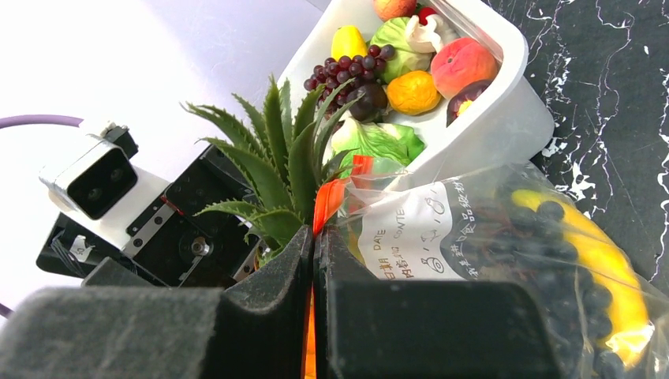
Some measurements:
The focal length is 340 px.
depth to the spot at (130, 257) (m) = 0.228
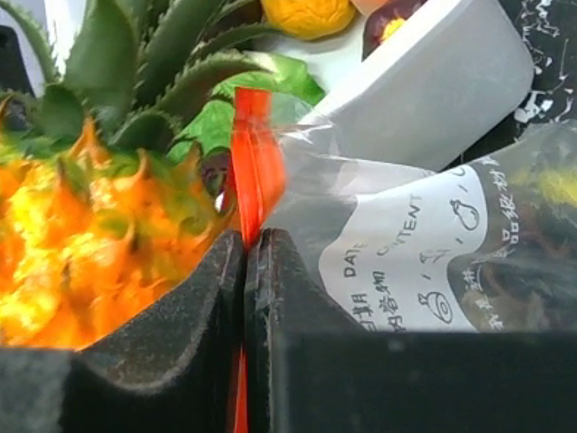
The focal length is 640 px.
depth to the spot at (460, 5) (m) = 0.282
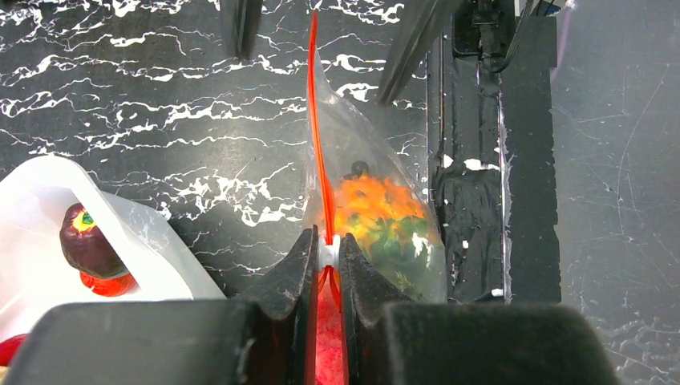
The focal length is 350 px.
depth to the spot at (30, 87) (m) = 0.480
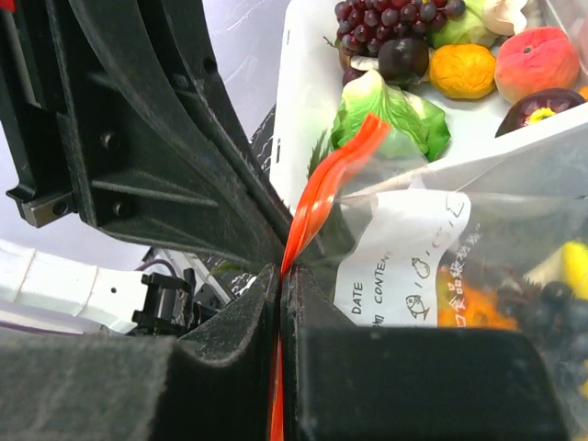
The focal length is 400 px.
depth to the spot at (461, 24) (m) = 0.462
